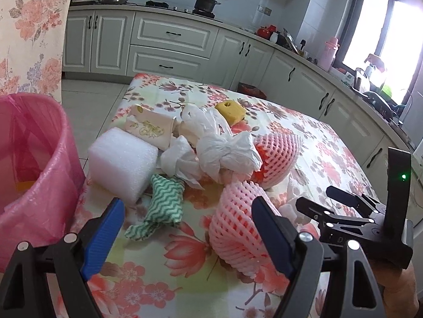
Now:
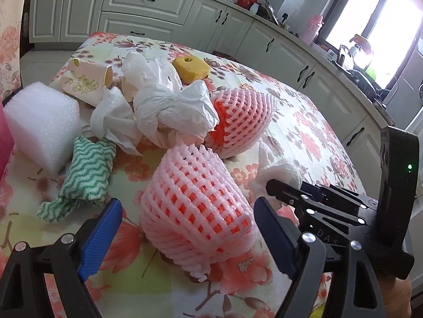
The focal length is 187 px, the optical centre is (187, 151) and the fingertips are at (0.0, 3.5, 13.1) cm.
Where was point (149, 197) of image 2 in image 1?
[219, 218]
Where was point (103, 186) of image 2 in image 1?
[181, 213]
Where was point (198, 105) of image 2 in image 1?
[249, 153]
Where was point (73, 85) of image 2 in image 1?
[139, 129]
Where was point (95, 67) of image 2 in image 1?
[158, 115]
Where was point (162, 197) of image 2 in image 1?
[231, 218]
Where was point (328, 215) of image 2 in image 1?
[345, 223]
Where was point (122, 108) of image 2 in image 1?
[188, 153]
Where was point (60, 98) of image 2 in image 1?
[142, 144]
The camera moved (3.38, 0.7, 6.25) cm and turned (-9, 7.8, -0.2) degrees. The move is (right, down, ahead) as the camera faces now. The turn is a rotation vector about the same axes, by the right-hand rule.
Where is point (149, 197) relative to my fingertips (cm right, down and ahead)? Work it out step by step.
In image 1: (219, 218)
Lens distortion: too large to triangulate
Depth ≈ 12.5 cm
Right of the camera ≈ -2.7 cm
Down from the camera ≈ 3.2 cm
From the fingertips = (right, down, depth) − fingertips = (-2.7, 3.2, 12.5) − (0.0, 3.5, 13.1) = (-2.7, -0.3, -0.6) cm
Would the fingertips close on that exact spot? maybe
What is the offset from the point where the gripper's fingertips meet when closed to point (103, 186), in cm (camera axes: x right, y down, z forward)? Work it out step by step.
In image 1: (181, 213)
Lens distortion: too large to triangulate
Depth ≈ 13.8 cm
Right of the camera ≈ -6.8 cm
Down from the camera ≈ 2.9 cm
From the fingertips = (right, down, depth) − fingertips = (-6.8, 2.9, 13.8) − (0.0, 3.5, 13.1) = (-6.8, -0.6, 0.7) cm
Would the fingertips close on that exact spot? no
